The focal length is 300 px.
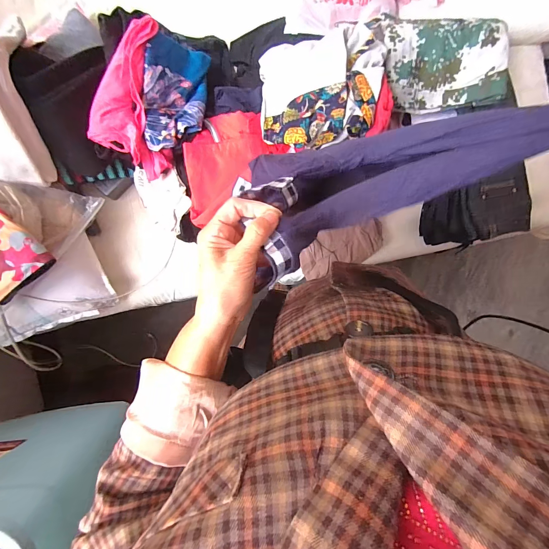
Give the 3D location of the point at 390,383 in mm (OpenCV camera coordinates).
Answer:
(68, 64, 173)

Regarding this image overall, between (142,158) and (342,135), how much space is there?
1.379 ft

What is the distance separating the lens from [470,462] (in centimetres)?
14.0

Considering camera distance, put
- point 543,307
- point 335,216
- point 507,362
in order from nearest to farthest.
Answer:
point 507,362 < point 335,216 < point 543,307

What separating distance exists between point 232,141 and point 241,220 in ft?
1.357

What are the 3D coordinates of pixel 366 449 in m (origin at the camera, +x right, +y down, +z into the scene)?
(0.051, 0.096, 0.163)

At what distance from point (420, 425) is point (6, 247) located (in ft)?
2.529

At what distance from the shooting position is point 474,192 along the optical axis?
75.0cm

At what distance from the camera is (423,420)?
0.508 ft

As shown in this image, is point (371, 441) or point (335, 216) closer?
point (371, 441)

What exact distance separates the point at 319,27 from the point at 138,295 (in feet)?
2.571

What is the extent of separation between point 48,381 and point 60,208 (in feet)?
2.336

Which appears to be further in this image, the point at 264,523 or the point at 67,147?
the point at 67,147

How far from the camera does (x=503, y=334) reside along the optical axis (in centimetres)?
135.5

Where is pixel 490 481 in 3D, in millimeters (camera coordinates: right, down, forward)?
(98, 94, 134)

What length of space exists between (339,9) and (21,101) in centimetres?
70.0

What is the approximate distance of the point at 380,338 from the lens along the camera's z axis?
0.727 ft

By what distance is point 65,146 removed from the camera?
642 millimetres

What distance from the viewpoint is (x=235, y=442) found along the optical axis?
0.601 ft

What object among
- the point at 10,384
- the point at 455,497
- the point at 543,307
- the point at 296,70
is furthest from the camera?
the point at 543,307

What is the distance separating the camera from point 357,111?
0.580 metres

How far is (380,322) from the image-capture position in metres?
0.285

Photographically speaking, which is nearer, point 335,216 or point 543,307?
point 335,216
